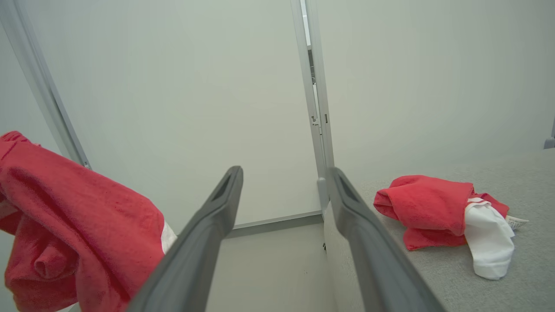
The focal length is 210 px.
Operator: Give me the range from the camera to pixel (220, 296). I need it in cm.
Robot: approximately 71.8cm
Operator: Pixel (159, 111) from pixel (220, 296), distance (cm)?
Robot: approximately 71.2cm
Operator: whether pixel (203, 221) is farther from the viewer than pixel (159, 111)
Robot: no
